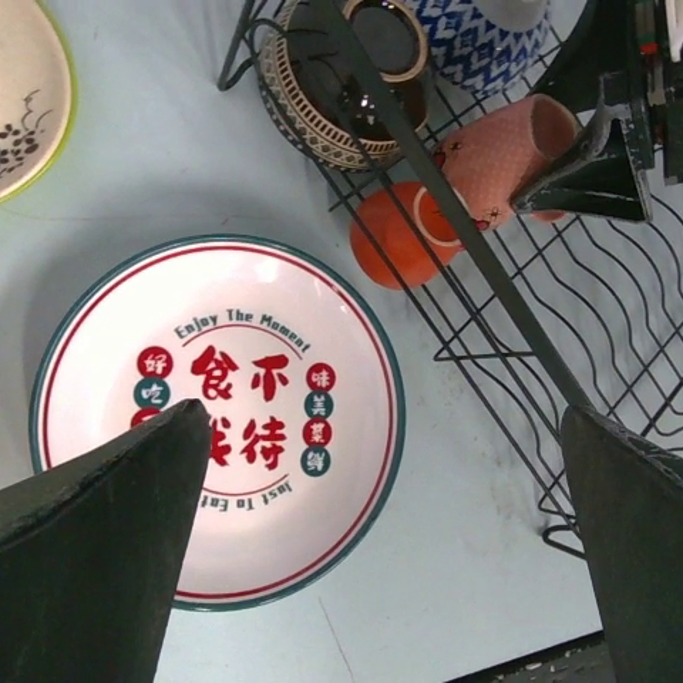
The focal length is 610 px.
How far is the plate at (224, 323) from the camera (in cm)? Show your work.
True span ≈ 19.7 cm
Edges: (97, 285), (359, 539)
Span in the image = sqrt((359 - 97)^2 + (539 - 285)^2) = 365 px
Depth = focal length * true span / span in the image = 610 * 19.7 / 365 = 32.9 cm
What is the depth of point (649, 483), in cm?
9.8
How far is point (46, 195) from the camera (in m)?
0.326
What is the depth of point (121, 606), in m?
0.101
